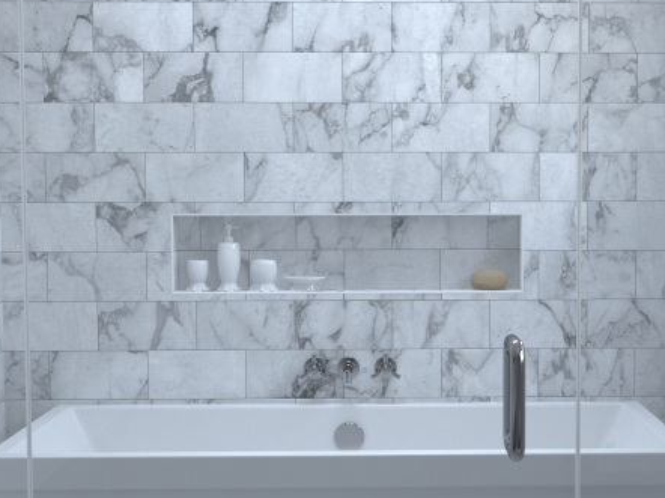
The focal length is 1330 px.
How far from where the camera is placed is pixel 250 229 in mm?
6312

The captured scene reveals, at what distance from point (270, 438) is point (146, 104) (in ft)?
5.80

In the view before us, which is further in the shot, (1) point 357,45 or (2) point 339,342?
(1) point 357,45

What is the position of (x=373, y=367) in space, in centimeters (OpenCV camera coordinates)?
(19, 53, 596)

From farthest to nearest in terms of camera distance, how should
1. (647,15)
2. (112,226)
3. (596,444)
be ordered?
(647,15) > (112,226) > (596,444)

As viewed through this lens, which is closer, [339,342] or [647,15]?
[339,342]

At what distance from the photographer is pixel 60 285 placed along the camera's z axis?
6.21 meters

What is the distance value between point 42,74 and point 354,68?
151 cm

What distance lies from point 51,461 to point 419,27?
9.21 feet

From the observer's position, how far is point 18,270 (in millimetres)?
6262

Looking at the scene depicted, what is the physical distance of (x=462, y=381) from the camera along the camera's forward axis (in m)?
5.95

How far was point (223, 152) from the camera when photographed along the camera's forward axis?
20.9 ft

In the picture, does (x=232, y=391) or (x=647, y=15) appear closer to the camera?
(x=232, y=391)

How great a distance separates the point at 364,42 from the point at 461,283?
1.30 meters

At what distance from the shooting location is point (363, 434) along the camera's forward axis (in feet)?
19.0

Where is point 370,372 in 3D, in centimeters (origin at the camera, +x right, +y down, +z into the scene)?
(17, 55, 595)

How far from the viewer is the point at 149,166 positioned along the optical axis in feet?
20.9

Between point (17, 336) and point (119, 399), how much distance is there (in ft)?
1.90

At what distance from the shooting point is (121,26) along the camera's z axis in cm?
665

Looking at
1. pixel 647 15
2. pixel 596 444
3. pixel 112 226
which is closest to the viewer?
pixel 596 444

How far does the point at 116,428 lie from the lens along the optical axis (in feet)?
19.4

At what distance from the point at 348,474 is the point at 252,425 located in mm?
896

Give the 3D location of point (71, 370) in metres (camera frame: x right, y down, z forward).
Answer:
(-1.16, 0.55, 6.06)
